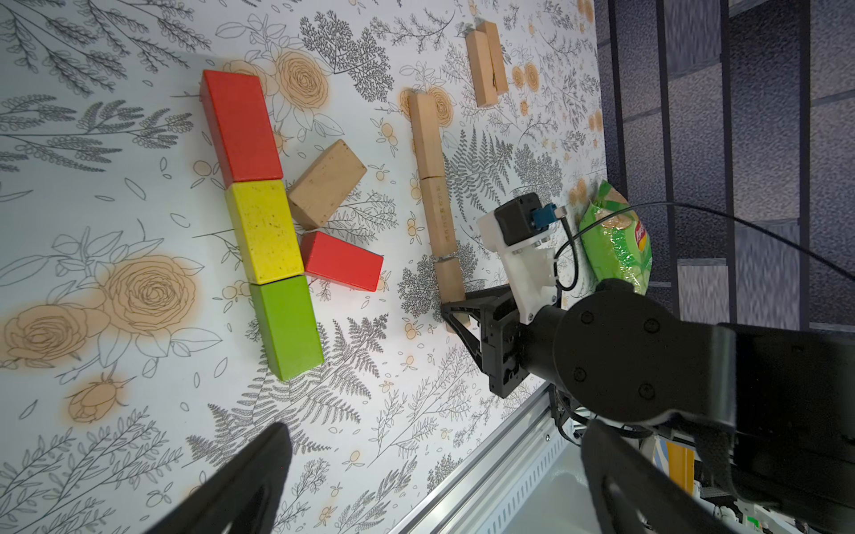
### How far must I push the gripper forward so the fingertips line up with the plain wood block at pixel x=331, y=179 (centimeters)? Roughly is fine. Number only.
16

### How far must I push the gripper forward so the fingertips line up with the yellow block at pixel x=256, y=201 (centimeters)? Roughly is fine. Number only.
12

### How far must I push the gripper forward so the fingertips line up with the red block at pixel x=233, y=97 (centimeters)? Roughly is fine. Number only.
14

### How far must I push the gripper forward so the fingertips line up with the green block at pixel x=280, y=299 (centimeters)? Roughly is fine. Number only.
10

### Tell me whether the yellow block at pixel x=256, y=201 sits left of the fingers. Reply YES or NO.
YES

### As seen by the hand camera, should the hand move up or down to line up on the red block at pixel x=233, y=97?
up

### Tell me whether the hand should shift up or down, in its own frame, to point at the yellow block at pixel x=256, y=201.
up

